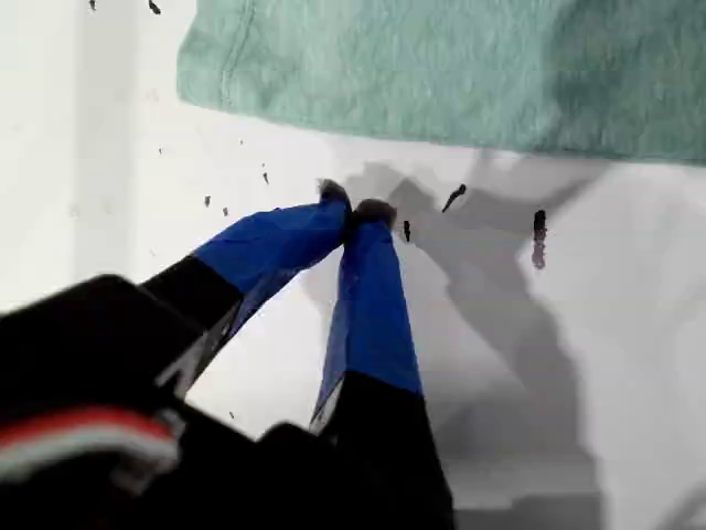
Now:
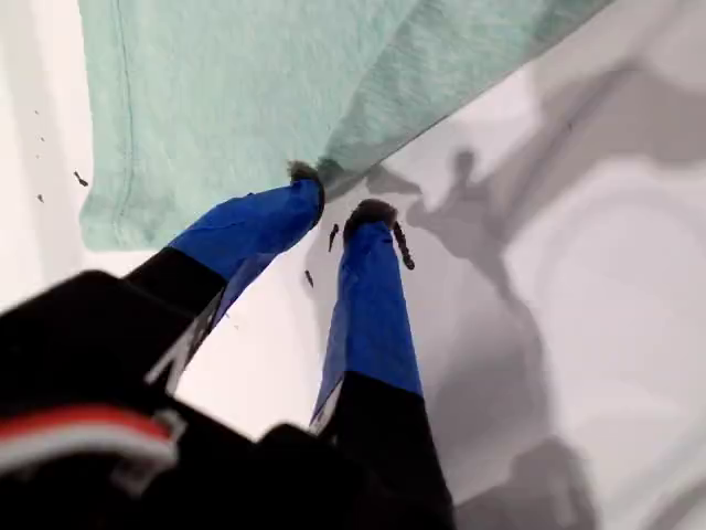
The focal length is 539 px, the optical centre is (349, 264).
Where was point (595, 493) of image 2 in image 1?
out of view
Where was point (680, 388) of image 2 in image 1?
out of view
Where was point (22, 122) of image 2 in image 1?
out of view
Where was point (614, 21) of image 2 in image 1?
out of view
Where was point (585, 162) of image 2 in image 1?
out of view
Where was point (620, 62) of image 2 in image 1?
out of view
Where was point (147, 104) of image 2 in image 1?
out of view
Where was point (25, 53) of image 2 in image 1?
out of view
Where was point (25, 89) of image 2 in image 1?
out of view
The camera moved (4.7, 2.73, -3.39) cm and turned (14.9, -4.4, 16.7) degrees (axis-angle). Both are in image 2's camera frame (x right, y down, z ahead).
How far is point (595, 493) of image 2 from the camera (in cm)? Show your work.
Same point in image 1: out of view, so can't triangulate
Estimated depth ≈ 17.4 cm
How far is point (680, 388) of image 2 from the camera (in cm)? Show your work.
Same point in image 1: out of view, so can't triangulate
Estimated depth ≈ 15.6 cm
